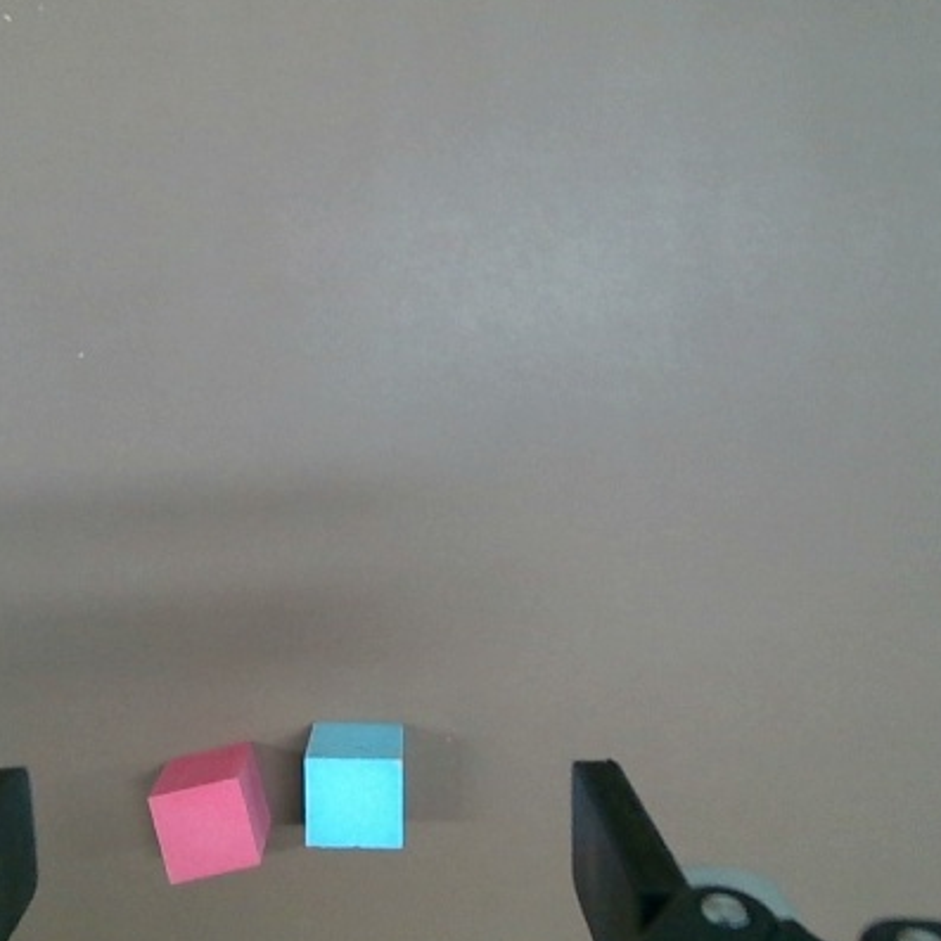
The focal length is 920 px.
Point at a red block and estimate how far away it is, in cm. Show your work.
Position in the image: (209, 809)
Edge pixels: (196, 755), (225, 873)
Span in pixels = √((225 − 196)² + (873 − 755)²) = 122 px
Real span ≈ 7.5 cm
Distance from the camera = focal length × real span ÷ span in pixels = 920 × 7.5 ÷ 122 = 56.6 cm
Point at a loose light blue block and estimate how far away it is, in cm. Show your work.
Position in the image: (356, 785)
Edge pixels: (353, 724), (353, 849)
Span in pixels = 849 − 724 = 125 px
Real span ≈ 7.8 cm
Distance from the camera = focal length × real span ÷ span in pixels = 920 × 7.8 ÷ 125 = 57.4 cm
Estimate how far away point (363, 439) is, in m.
0.606
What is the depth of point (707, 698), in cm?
61.4
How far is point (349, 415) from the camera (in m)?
0.605
